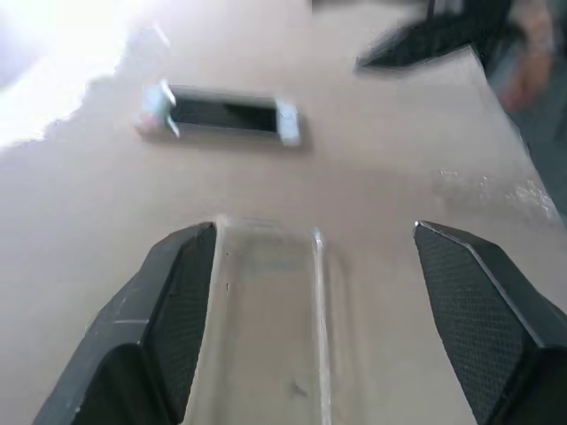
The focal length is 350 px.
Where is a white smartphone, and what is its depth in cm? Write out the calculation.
Location: (180, 110)
Edges: (143, 105), (297, 122)
Size in the image = sqrt((297 - 143)^2 + (122 - 105)^2) = 155 px
Real size ≈ 12.5 cm
Distance from the camera = focal length * real size / size in the image = 350 * 12.5 / 155 = 28.2 cm
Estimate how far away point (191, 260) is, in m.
0.079
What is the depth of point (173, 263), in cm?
7.1
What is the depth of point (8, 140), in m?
0.229
